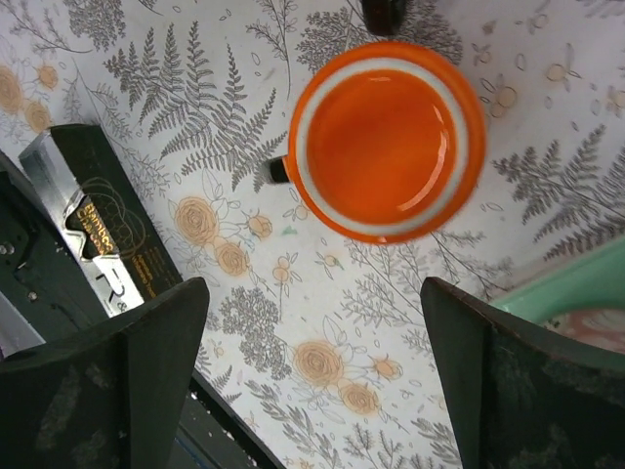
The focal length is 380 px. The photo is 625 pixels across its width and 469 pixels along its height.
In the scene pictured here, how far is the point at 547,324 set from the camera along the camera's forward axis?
21.5 centimetres

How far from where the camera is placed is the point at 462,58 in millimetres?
207

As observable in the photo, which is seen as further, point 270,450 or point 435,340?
point 270,450

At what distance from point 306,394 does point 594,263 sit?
8.82 inches

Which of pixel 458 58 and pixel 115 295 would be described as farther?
pixel 115 295

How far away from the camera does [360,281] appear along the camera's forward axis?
0.267 metres

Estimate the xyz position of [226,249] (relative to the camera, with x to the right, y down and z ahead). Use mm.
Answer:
(-70, 9, 299)

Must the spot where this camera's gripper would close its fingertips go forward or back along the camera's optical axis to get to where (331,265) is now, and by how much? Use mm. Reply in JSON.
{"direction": "forward", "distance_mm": 122}

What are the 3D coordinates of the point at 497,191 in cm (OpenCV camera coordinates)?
(10.5, -2.8, 22.0)

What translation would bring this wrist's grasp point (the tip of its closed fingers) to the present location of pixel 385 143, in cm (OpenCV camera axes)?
(2.9, -5.8, 0.4)

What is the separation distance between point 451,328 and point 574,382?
5.7cm

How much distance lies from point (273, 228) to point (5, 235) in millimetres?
297

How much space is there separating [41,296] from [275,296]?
0.899 ft

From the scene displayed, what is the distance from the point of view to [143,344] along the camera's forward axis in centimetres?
9.6

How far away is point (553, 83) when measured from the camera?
196mm

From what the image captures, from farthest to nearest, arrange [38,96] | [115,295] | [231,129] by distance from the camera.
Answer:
[38,96] > [115,295] > [231,129]

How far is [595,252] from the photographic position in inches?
8.22

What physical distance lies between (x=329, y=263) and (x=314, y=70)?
0.416 feet

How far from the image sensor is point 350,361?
0.949ft

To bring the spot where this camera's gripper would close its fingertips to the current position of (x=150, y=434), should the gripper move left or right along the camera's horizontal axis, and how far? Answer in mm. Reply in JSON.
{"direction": "left", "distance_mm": 42}

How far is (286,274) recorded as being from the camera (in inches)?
11.26

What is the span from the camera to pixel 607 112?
19.2 cm

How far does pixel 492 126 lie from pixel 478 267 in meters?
0.084

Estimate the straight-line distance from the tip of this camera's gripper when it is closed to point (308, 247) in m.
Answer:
0.125

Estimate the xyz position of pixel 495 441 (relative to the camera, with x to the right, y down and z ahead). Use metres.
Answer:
(0.042, 0.048, 0.090)

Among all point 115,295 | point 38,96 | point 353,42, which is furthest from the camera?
point 38,96

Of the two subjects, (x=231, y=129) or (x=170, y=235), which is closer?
(x=231, y=129)
